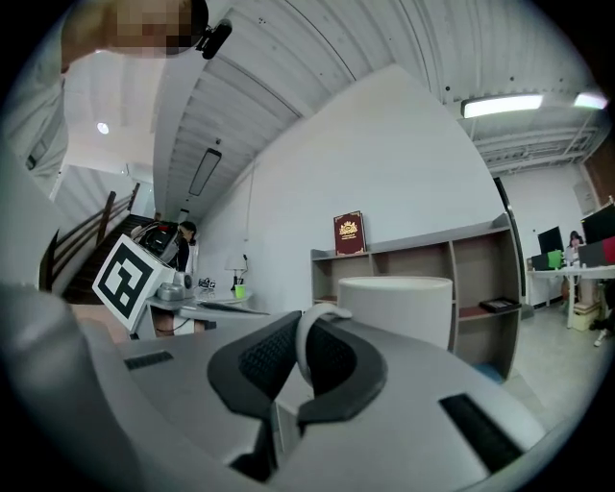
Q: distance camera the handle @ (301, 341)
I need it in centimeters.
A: Roughly 9.2 cm.
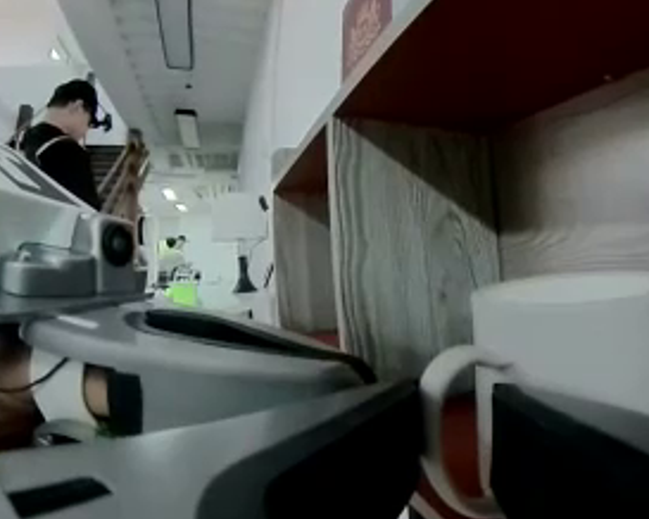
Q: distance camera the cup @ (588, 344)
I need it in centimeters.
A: Roughly 9.2 cm.
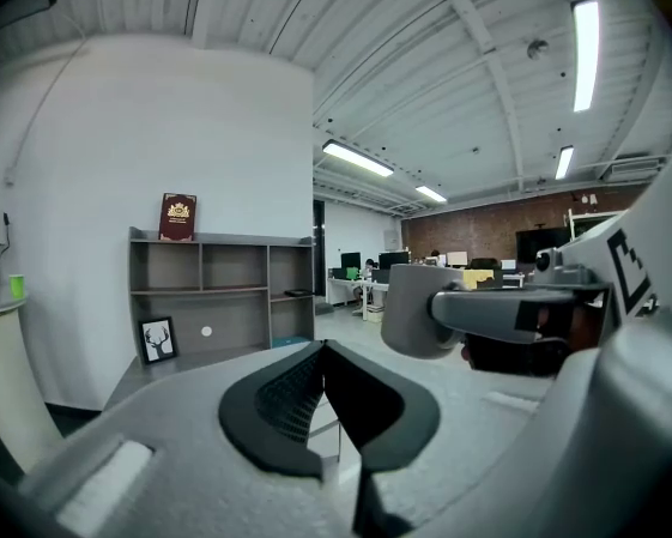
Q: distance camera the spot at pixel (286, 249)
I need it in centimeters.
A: Roughly 103.0 cm.
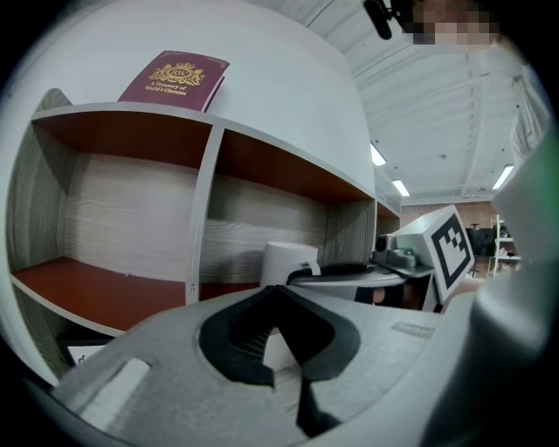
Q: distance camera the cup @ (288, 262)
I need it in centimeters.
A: Roughly 17.1 cm.
